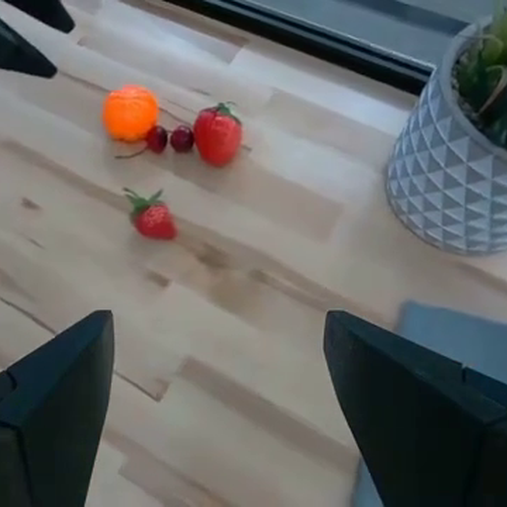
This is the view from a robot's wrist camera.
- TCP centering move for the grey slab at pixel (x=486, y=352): Right: 0.203 m / down: 0.127 m.
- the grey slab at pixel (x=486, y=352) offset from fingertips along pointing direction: 0.184 m.
